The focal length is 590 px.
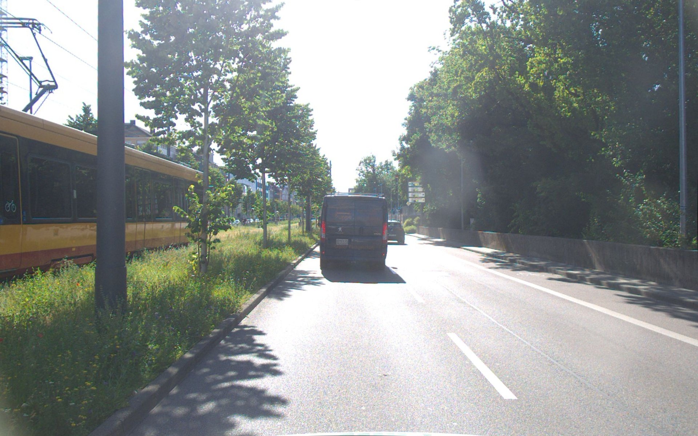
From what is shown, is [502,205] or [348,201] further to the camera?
[502,205]

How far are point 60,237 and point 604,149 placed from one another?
1570 centimetres

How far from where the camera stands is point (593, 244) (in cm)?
1779

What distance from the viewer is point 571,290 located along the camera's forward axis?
43.5 ft

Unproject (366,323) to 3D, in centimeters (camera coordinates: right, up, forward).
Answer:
(18, -152, 862)

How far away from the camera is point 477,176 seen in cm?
3541

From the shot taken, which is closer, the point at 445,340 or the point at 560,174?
the point at 445,340

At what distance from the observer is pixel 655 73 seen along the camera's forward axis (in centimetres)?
1646

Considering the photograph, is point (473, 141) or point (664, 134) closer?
point (664, 134)

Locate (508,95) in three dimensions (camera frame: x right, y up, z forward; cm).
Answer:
(653, 480, 2489)

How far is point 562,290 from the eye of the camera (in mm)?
13302

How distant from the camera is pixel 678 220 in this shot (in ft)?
48.8

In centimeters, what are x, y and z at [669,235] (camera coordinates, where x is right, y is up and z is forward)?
(792, -52, 1476)

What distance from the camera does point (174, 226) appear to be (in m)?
21.2

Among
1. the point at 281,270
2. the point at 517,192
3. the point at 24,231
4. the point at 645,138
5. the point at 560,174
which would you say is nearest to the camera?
the point at 24,231

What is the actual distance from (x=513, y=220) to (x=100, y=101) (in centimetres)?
2242

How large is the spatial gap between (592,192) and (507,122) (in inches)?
485

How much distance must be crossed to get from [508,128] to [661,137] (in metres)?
14.5

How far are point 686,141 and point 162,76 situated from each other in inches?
523

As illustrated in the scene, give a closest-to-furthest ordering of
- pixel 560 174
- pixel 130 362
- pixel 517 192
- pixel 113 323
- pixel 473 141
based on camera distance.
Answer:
1. pixel 130 362
2. pixel 113 323
3. pixel 560 174
4. pixel 517 192
5. pixel 473 141

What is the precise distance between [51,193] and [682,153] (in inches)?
648

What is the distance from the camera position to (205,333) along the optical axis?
6953mm

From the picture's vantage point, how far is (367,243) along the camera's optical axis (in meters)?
16.9
